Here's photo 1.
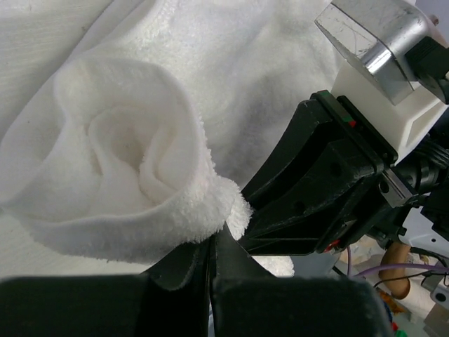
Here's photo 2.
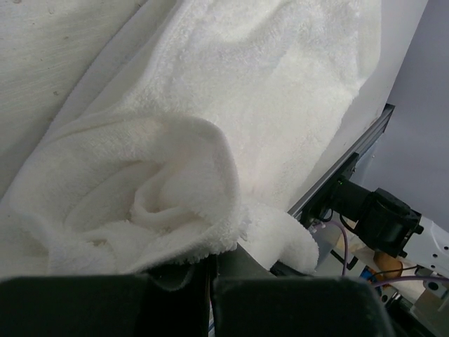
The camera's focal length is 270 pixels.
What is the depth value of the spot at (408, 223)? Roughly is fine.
approx. 41cm
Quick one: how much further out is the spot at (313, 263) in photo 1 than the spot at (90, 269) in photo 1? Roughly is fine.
approx. 52cm
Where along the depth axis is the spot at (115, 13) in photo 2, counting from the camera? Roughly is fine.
approx. 10cm
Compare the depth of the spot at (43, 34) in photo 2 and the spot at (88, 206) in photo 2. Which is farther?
the spot at (88, 206) in photo 2
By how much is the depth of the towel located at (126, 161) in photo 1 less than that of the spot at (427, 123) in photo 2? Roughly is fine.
50cm
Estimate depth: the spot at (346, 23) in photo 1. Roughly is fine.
approx. 10cm
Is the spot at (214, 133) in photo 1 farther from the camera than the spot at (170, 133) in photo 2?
yep
